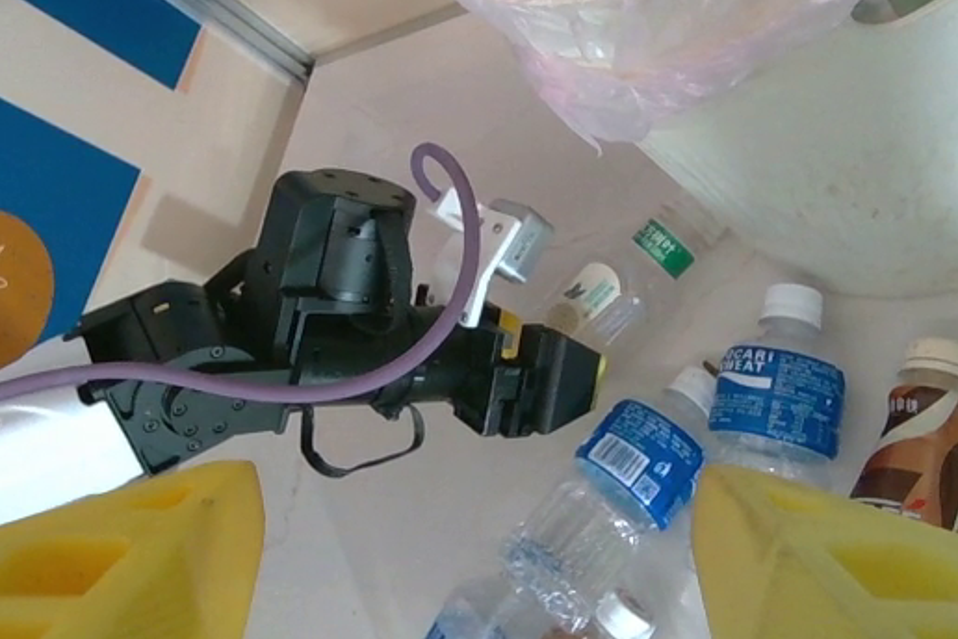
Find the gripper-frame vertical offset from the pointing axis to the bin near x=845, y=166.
28mm down
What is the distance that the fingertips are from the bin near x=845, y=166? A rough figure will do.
241mm
